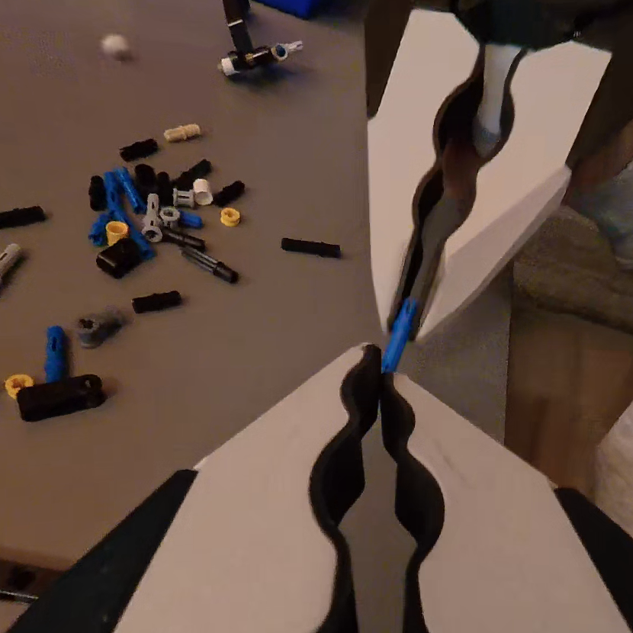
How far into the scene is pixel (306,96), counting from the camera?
About 14.0 in
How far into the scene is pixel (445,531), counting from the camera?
About 3.2 in
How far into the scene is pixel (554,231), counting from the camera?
About 52.2 in
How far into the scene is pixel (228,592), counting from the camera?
About 2.9 in
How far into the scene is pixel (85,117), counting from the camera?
About 12.0 in
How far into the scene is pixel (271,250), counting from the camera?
About 10.4 in
